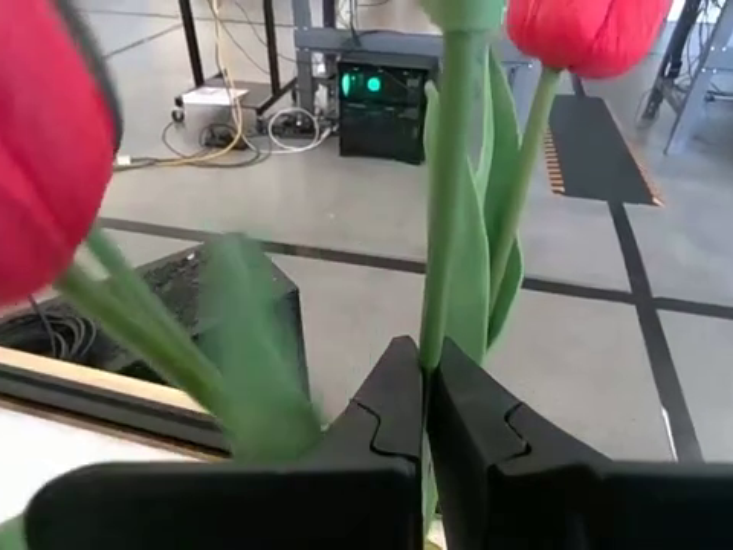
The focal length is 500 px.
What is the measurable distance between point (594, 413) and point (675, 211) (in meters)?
1.33

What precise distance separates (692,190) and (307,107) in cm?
209.0

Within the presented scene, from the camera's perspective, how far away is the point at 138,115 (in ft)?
10.11

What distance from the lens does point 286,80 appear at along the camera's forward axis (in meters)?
3.12

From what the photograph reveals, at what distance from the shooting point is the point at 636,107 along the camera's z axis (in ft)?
10.67

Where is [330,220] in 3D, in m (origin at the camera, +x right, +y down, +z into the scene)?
(-0.156, -0.237, 2.170)

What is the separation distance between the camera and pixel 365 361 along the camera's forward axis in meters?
1.52

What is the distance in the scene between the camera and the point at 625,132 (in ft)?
9.63

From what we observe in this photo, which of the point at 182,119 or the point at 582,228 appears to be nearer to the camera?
the point at 582,228

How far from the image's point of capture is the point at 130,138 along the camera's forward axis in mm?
2826

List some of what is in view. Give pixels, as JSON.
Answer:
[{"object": "green tulip stem", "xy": [440, 275]}]

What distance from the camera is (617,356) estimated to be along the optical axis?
1.53m

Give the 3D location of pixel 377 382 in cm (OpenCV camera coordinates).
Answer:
(0.2, 1.7, 8.0)

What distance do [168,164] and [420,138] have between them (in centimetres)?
132.7

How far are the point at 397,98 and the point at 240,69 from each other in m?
1.35

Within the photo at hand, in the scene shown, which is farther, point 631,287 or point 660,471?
point 631,287

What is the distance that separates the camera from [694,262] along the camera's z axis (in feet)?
6.25
